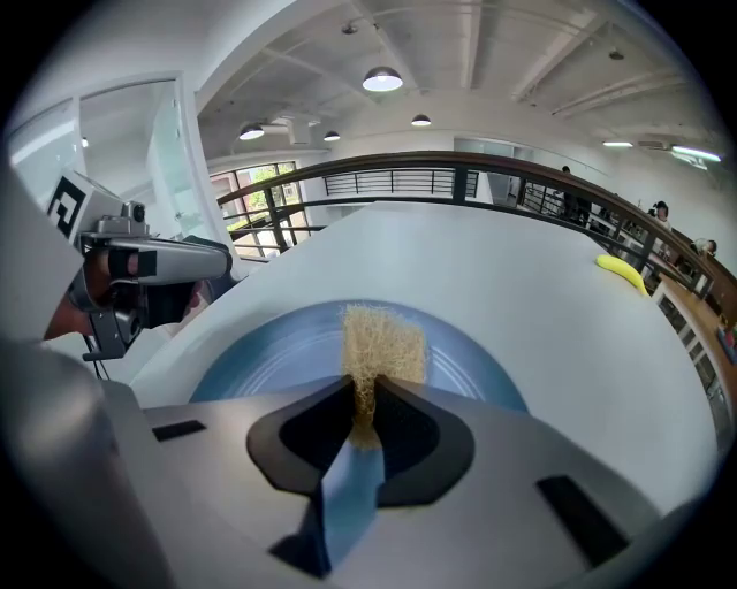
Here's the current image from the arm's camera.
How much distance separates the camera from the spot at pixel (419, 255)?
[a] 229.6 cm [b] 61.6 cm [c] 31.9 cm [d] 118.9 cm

c

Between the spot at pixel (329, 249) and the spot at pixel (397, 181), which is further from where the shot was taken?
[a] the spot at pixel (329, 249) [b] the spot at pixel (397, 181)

b

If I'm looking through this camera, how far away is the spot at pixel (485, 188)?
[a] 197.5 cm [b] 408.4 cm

b

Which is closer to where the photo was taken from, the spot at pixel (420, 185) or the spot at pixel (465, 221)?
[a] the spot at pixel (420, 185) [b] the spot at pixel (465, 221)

b

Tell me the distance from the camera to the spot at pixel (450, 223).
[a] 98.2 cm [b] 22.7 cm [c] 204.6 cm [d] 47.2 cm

d

